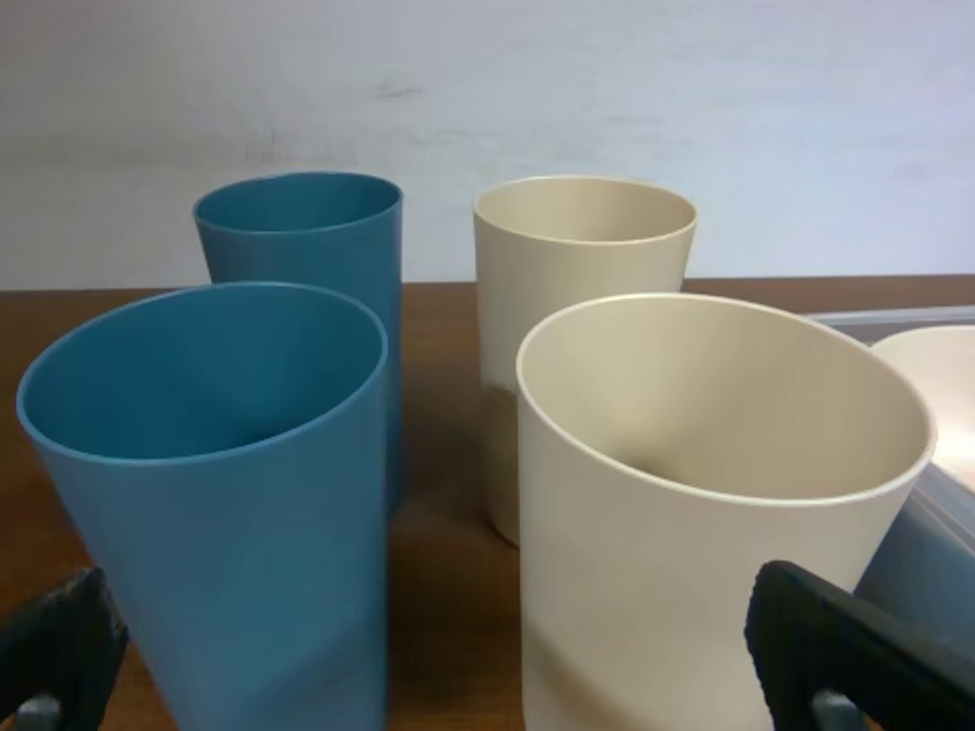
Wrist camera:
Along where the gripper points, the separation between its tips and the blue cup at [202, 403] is 11 centimeters.
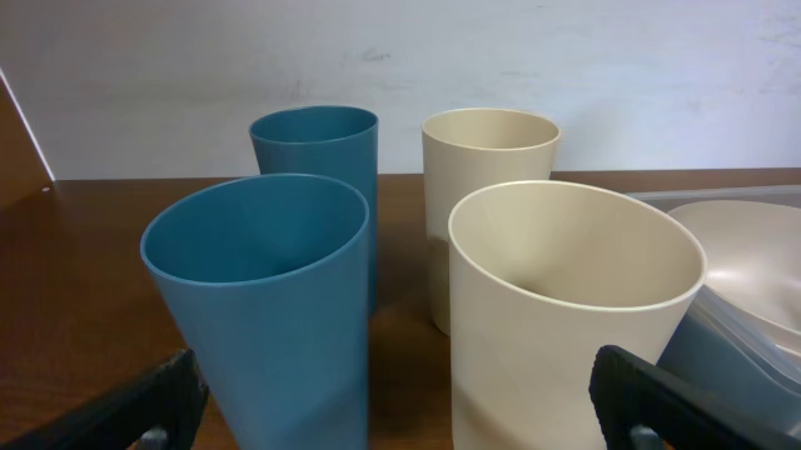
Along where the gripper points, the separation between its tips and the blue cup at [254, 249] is 11 centimeters.
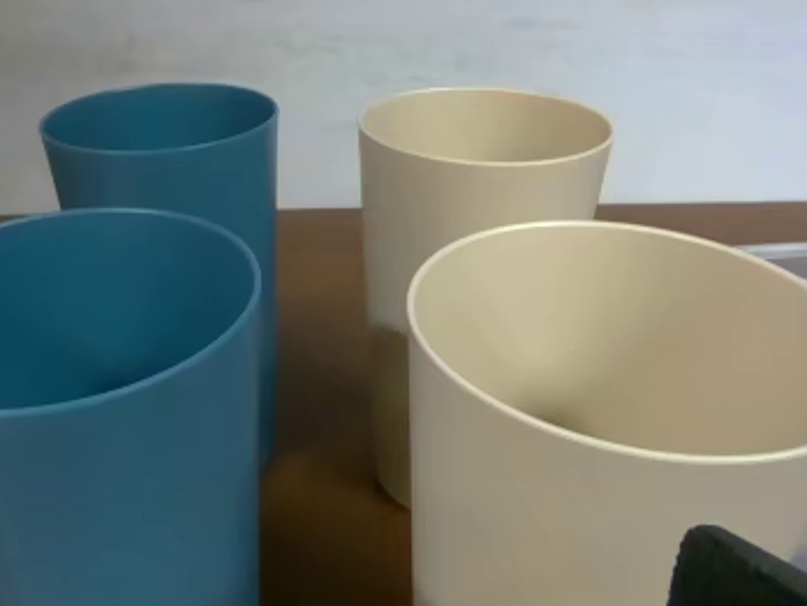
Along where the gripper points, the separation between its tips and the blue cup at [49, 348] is 11 centimeters.
